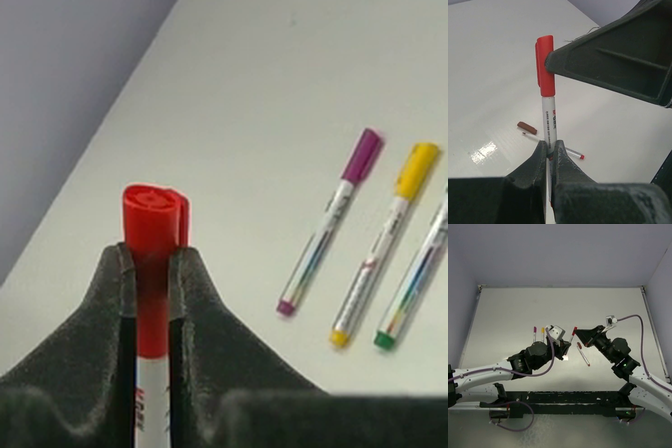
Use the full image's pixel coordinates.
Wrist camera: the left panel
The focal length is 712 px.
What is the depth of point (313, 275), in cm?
47.0
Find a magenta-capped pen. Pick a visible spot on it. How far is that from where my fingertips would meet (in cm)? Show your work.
Where the fingertips would meet: at (154, 263), depth ≈ 15.0 cm
Magenta-capped pen: at (331, 219), depth ≈ 47.6 cm
Ahead = object depth - fingertip depth = 47.6 - 15.0 = 32.6 cm
Right of the fingertips ≈ 11.6 cm
Down from the fingertips ≈ 0.5 cm
Straight-line distance = √(ahead² + right² + down²) = √(32.6² + 11.6² + 0.5²) = 34.6 cm
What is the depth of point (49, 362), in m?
0.087
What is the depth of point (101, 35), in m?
0.836
